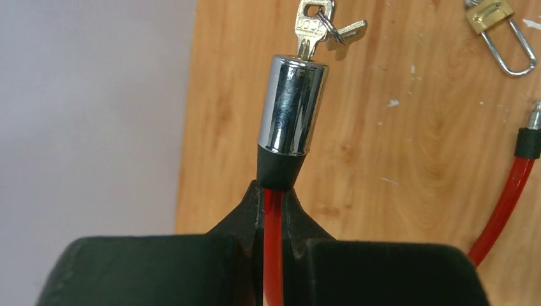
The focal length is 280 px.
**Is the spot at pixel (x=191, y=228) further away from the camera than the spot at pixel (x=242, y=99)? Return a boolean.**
True

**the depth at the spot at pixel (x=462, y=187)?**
Approx. 282 mm.

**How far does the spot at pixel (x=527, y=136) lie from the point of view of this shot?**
Approx. 238 mm.

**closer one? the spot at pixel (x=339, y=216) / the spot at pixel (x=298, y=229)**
The spot at pixel (x=298, y=229).

